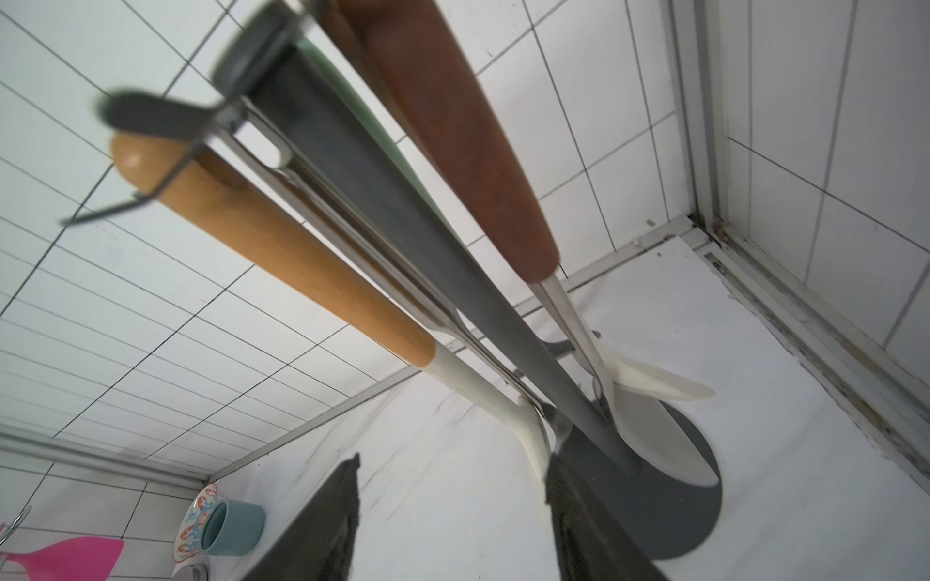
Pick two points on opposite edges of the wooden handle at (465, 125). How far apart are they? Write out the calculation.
Actual span ≈ 2.1 cm
Edges: (423, 149), (492, 112)
Span in pixels = sqrt((492 - 423)^2 + (149 - 112)^2) = 78 px
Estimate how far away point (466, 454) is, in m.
0.436
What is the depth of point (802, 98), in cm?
24.9
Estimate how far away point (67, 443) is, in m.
0.661
